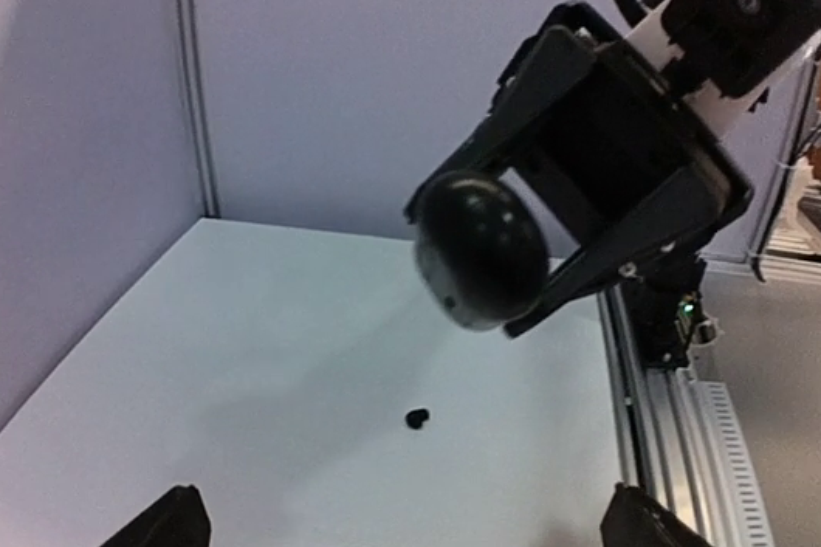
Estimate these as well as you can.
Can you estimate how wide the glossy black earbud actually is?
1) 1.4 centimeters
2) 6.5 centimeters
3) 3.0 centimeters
3) 3.0 centimeters
